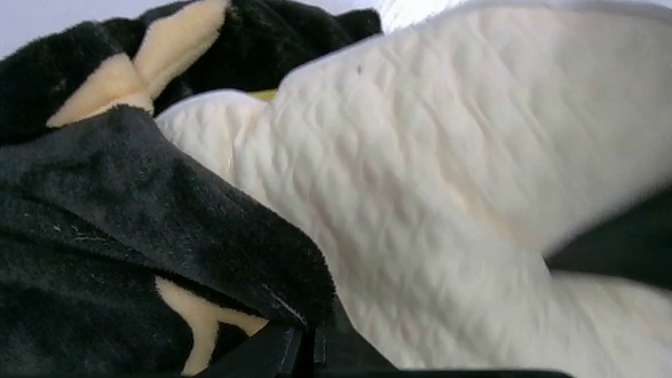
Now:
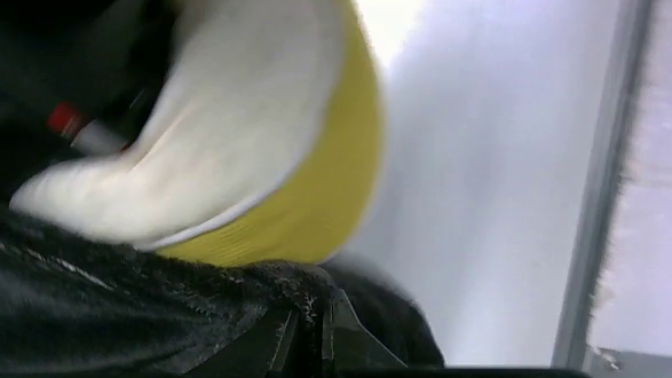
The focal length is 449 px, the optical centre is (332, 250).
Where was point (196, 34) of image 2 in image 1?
out of view
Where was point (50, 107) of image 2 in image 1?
moved
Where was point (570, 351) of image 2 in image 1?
out of view
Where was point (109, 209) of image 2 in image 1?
out of view
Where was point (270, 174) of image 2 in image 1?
out of view
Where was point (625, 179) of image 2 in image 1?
out of view
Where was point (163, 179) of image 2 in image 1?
out of view
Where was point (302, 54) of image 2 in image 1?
out of view
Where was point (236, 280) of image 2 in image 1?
moved
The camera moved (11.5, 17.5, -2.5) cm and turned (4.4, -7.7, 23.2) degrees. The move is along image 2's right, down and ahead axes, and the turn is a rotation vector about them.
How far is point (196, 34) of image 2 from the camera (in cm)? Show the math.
Match in image 1: out of view, so can't triangulate
Depth ≈ 12.4 cm
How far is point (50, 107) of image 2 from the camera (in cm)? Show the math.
Match in image 1: it moved, so can't triangulate
Depth ≈ 9.5 cm
